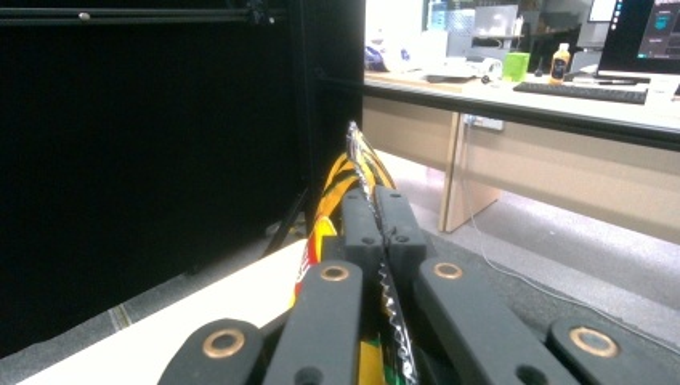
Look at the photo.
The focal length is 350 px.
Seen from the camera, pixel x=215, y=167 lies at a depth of 1.32 m.
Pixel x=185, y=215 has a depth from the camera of 1.31 m.
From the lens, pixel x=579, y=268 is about 1.57 m away.
